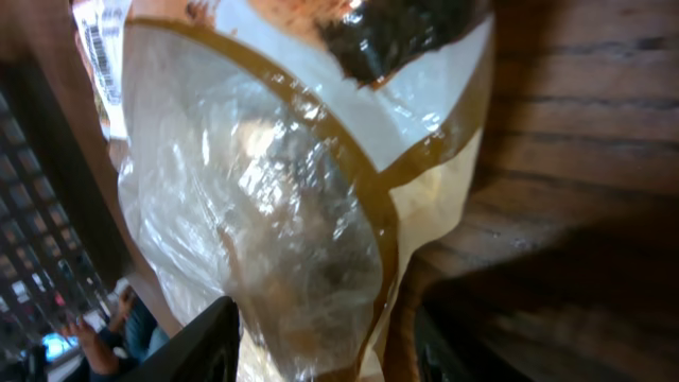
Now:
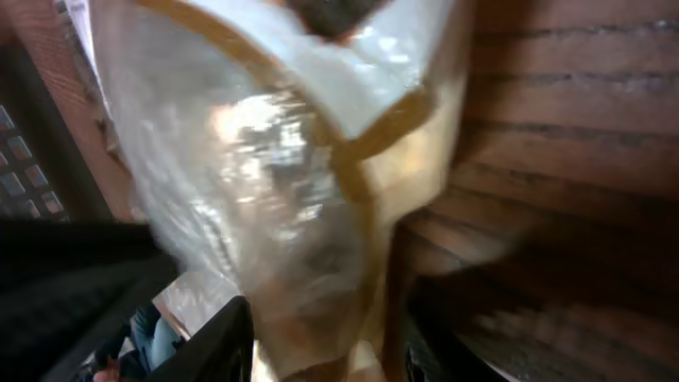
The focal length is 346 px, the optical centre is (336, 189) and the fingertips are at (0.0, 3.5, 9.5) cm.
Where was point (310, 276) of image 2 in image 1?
[325, 291]
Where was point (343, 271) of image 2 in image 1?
[359, 287]
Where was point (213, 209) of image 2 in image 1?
[230, 230]
